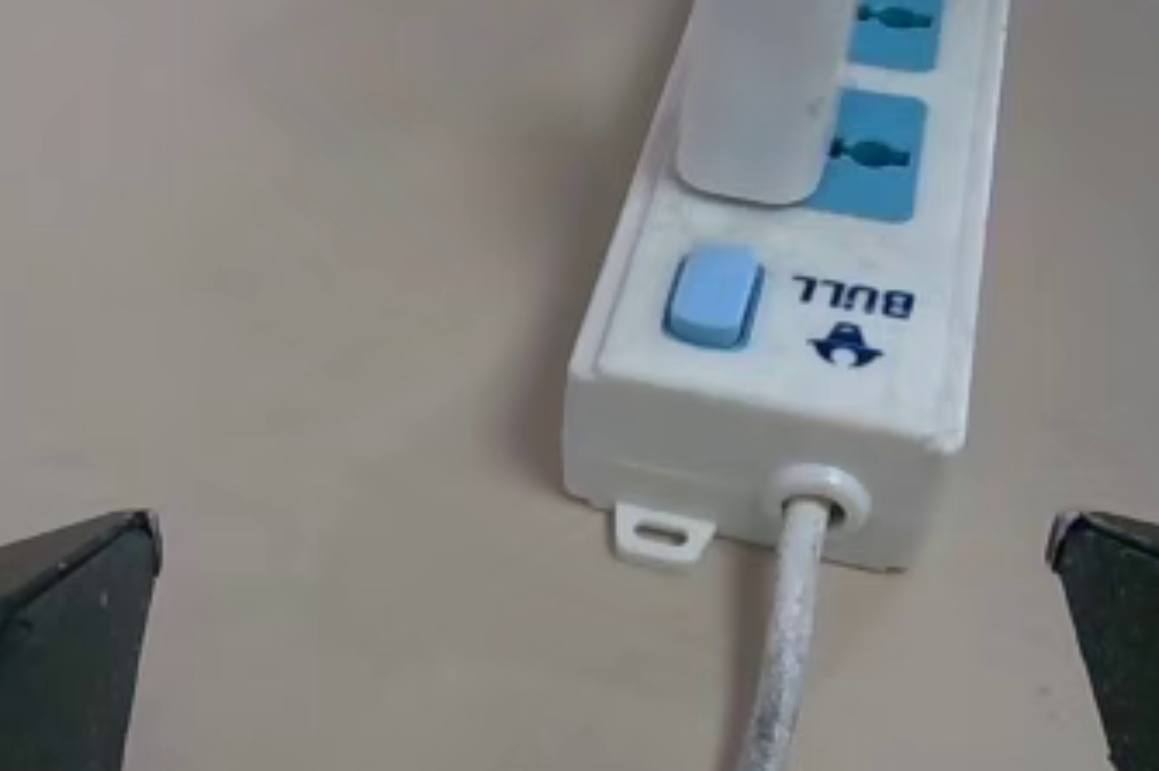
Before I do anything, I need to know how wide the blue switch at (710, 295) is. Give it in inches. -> I'd say 0.5 inches.
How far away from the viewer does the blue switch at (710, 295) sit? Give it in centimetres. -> The blue switch at (710, 295) sits about 20.3 centimetres away.
